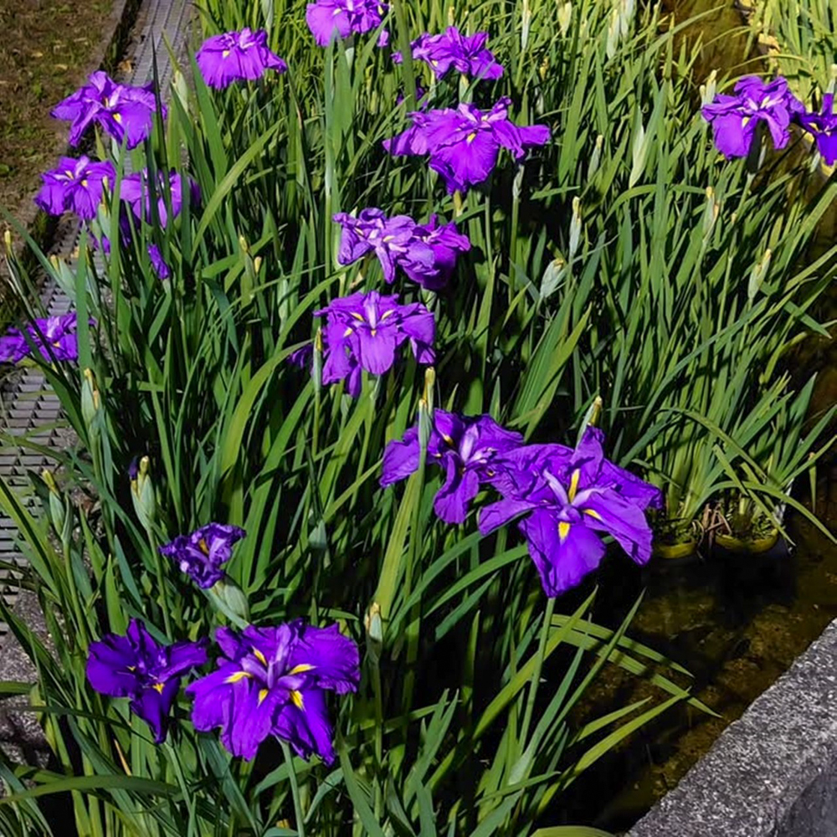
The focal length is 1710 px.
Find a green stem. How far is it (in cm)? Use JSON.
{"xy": [537, 670], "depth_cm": 178.6}
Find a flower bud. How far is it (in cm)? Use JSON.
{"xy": [426, 408], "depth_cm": 172.9}
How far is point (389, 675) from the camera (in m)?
2.00
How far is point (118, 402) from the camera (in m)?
2.24
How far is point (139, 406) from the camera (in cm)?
225.6
